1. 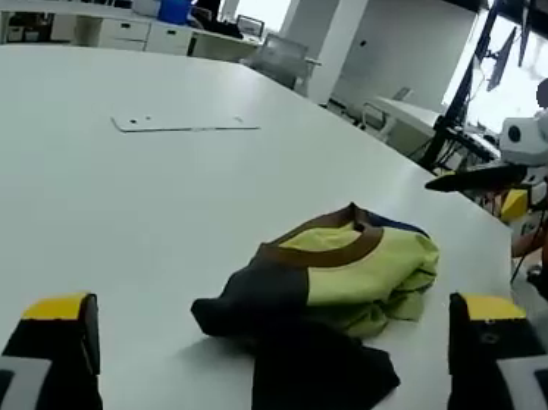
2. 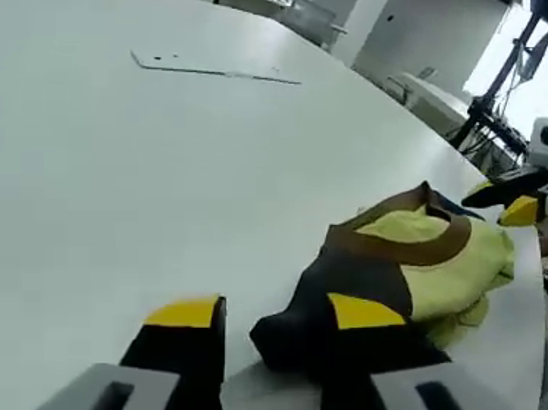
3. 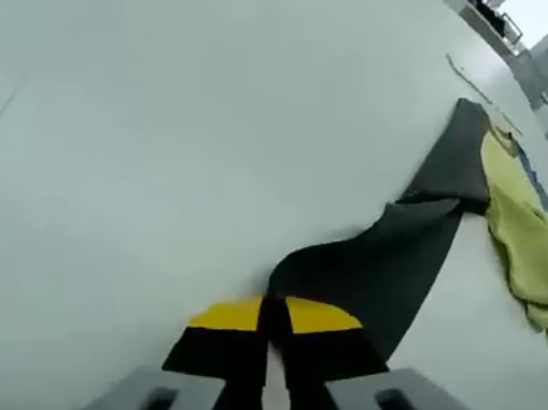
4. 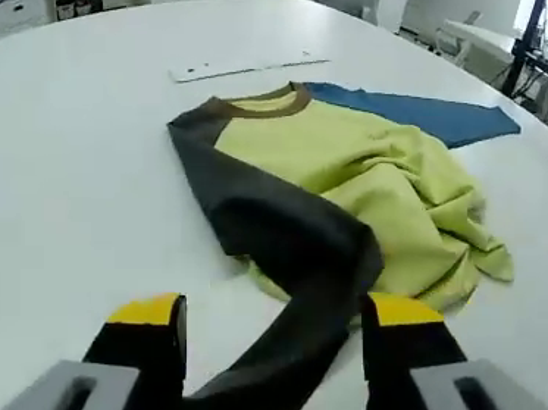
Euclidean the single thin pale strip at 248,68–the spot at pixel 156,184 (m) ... 0.3
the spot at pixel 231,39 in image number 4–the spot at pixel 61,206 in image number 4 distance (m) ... 0.5
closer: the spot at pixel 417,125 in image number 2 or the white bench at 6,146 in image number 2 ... white bench at 6,146 in image number 2
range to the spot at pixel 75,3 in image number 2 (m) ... 0.4
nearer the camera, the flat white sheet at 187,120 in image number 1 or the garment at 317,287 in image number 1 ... garment
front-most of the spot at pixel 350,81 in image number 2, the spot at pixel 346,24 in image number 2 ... spot at pixel 350,81 in image number 2
